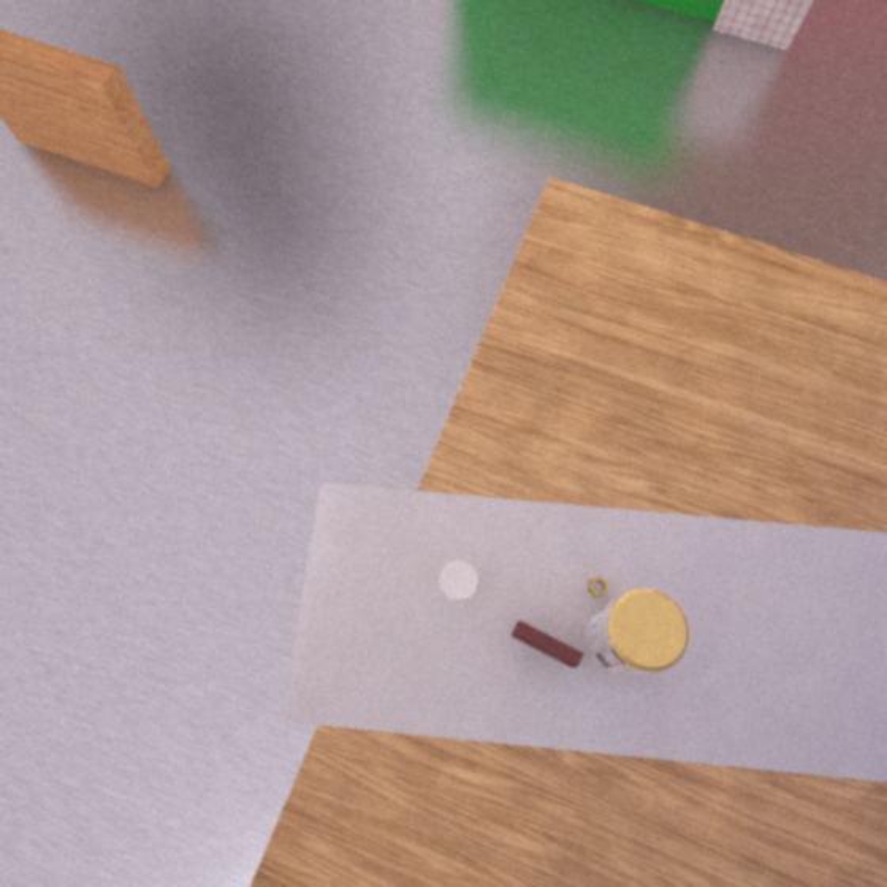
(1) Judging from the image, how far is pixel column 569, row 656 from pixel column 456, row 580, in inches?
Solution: ~5 inches
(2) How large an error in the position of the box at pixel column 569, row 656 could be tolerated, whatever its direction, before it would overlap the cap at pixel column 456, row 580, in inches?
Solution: ~2 inches
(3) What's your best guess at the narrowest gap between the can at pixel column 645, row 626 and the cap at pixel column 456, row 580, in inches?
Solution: ~5 inches
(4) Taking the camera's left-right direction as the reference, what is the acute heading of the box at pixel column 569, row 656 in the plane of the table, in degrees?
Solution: ~27°
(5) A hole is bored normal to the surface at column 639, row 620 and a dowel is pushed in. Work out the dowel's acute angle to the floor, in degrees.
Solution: ~90°
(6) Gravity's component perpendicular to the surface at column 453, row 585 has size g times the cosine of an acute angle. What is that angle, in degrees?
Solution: ~1°
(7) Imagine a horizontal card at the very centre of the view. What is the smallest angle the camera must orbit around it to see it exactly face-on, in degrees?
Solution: ~20°
